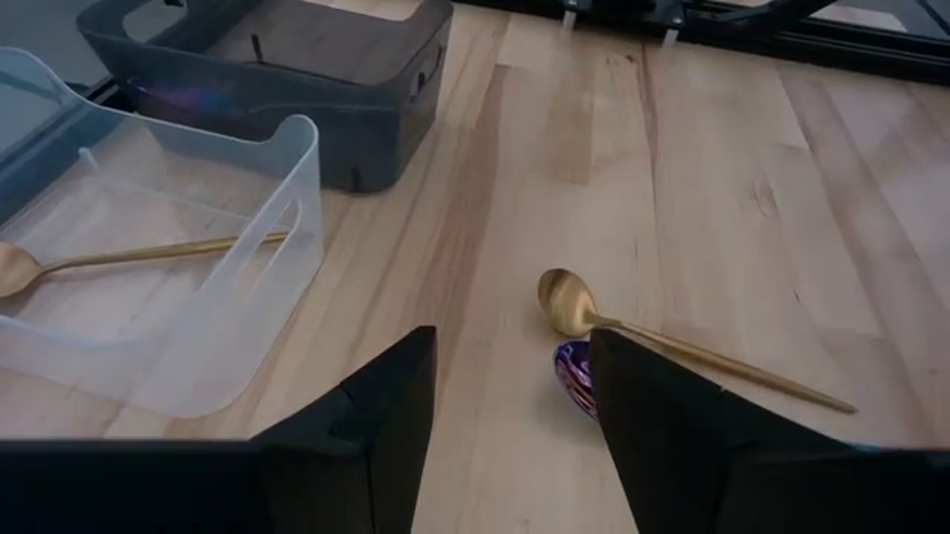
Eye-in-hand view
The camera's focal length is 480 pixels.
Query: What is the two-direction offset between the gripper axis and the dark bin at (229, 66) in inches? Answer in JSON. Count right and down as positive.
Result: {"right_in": -5.9, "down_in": -2.9}
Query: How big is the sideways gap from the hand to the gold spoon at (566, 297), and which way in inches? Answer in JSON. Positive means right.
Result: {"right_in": 1.4}
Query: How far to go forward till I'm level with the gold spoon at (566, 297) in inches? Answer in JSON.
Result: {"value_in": 5.5}
